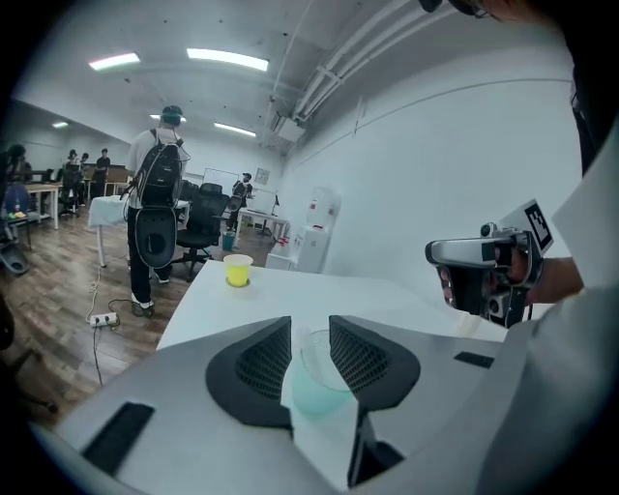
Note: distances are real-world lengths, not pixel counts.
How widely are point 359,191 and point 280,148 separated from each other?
475.4 cm

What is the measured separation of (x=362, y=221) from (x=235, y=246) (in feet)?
8.202

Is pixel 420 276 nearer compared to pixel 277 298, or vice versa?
pixel 277 298

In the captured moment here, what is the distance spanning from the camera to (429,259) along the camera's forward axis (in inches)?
5.43

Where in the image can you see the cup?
(319, 372)

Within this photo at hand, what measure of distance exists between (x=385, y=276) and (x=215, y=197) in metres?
2.111

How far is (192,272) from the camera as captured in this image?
4.926ft

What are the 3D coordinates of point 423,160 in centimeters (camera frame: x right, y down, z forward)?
(72.5, -56.1, 72.1)

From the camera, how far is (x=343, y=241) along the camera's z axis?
4.396 ft

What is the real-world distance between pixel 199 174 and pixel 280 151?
9.435 feet

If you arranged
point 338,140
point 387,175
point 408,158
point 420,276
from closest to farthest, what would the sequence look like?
1. point 420,276
2. point 408,158
3. point 387,175
4. point 338,140

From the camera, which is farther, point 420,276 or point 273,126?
point 273,126

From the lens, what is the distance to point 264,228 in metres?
4.550

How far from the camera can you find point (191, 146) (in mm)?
3322

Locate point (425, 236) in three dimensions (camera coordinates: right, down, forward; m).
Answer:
(0.637, -0.058, 0.691)

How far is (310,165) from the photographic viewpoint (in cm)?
250.4

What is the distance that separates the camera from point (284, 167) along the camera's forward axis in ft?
15.942

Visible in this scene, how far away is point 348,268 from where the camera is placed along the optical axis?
1218 millimetres
